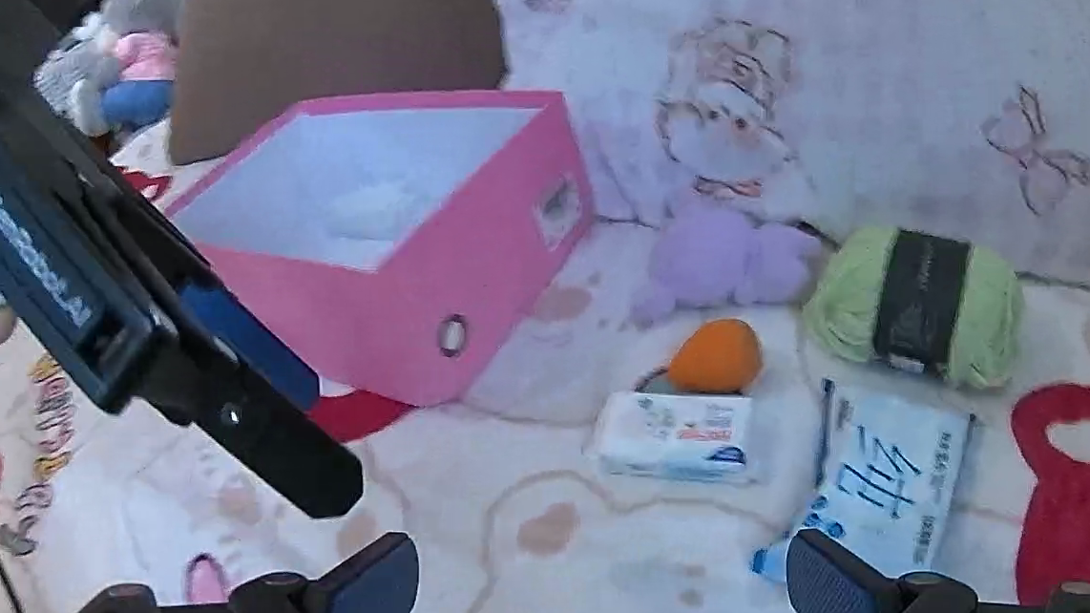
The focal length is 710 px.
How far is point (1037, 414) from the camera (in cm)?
33.3
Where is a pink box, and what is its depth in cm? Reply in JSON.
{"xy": [417, 257], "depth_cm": 36.5}
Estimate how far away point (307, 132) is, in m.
0.586
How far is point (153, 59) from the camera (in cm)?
110.4
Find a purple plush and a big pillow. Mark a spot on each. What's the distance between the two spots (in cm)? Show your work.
Purple plush: at (727, 257), depth: about 42.4 cm
Big pillow: at (942, 9), depth: about 36.0 cm
Difference in the image plane: about 20.6 cm
Depth difference = 42.4 - 36.0 = 6.4 cm
Distance = sqrt(difference in the image plane^2 + depth difference^2) = sqrt(20.6^2 + 6.4^2) = 21.6 cm
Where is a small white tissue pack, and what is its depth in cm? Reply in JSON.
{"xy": [680, 438], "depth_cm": 35.7}
